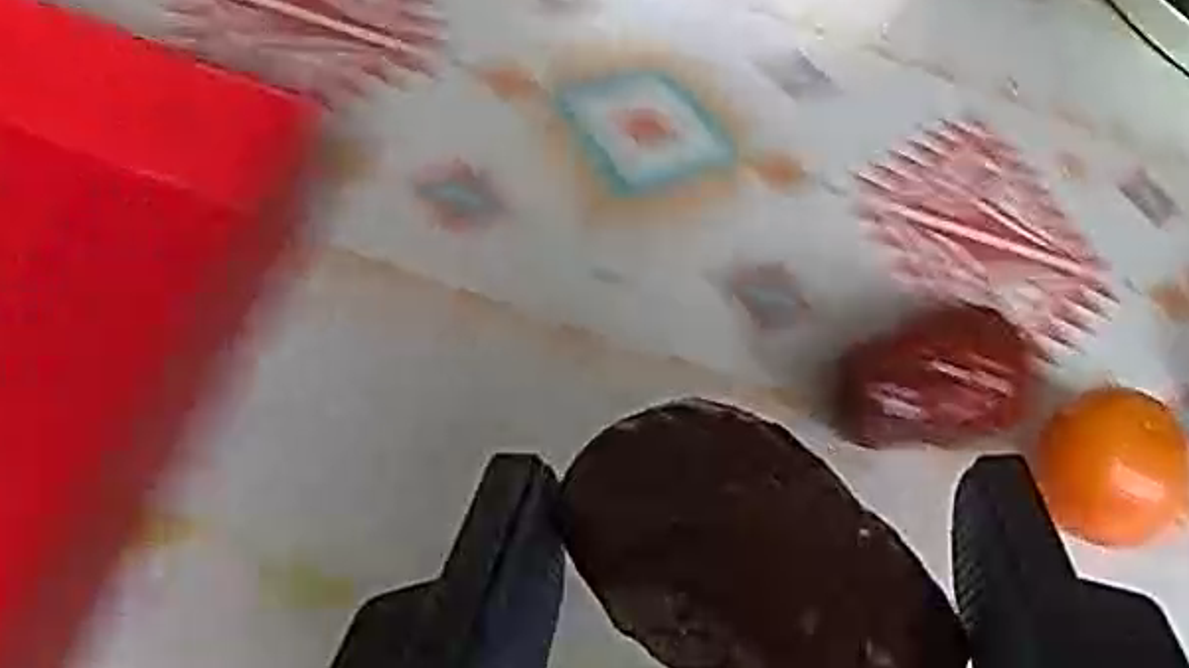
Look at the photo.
[request] If the camera rolled a full turn around its lens axis, which side of the image would the dark wrinkled date at (945,376) be on, left or right?
[reply] right
[request] From the camera's own point of view, is the dark wrinkled date at (945,376) toward its left or right?
[reply] right
